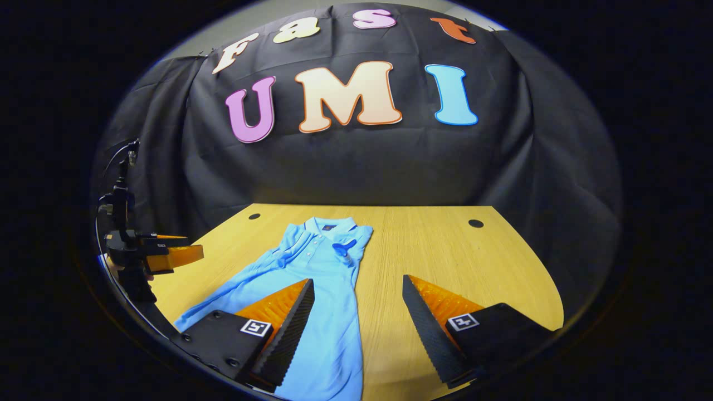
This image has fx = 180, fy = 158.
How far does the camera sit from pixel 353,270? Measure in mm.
364 mm
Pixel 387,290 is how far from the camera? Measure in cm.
31.0 cm
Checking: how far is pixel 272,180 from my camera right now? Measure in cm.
70.6 cm
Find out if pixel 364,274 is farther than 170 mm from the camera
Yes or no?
yes
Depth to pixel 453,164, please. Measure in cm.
55.3 cm
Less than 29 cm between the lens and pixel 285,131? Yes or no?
no
